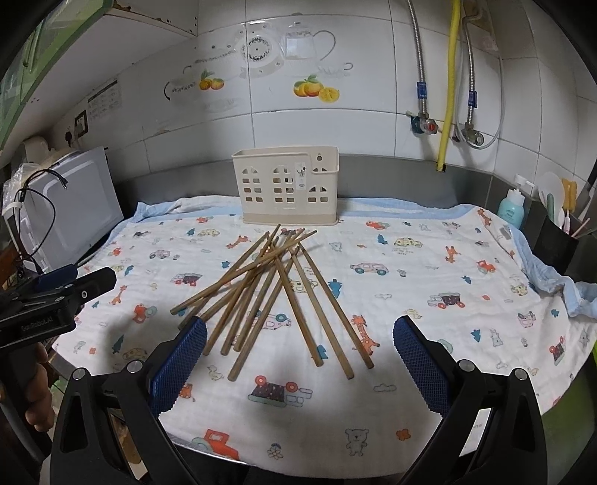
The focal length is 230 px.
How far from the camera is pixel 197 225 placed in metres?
0.467

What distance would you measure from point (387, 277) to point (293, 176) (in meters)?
0.229

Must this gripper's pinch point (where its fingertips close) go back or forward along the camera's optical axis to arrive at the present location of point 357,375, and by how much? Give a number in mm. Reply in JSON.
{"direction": "forward", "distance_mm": 65}

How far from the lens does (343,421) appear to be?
6.15 inches

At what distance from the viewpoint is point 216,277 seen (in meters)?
0.326

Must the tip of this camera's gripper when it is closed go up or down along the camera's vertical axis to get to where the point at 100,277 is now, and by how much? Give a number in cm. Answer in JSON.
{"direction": "up", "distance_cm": 1.8}

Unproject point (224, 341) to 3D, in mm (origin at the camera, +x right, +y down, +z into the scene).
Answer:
(-80, 96, 230)

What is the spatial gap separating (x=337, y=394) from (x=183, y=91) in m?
0.657

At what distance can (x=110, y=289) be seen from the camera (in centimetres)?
13.4

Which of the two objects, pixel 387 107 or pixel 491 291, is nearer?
pixel 491 291

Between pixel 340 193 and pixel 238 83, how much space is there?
35.9cm

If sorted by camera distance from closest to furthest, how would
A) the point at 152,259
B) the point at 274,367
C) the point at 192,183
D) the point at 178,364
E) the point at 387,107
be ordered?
the point at 178,364, the point at 274,367, the point at 152,259, the point at 387,107, the point at 192,183

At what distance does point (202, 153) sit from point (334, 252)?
417 mm

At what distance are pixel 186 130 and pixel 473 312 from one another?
68.8cm

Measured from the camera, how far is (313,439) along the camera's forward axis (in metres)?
0.144

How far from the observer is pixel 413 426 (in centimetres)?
13.9

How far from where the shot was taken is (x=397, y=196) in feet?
1.665

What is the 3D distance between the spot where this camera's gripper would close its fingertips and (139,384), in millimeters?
93

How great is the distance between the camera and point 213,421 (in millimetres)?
156

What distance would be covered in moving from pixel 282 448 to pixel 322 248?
0.293 m

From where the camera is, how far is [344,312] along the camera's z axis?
26.1cm

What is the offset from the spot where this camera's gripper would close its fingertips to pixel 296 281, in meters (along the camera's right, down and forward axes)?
(-0.003, 0.002, 0.183)

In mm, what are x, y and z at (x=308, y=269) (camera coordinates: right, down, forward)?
(15, 23, 331)

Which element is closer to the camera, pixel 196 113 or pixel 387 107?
pixel 387 107

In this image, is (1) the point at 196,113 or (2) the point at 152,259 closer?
(2) the point at 152,259

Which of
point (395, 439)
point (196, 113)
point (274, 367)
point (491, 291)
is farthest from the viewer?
point (196, 113)

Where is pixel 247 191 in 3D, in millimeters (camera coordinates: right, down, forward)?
(-96, -120, 422)
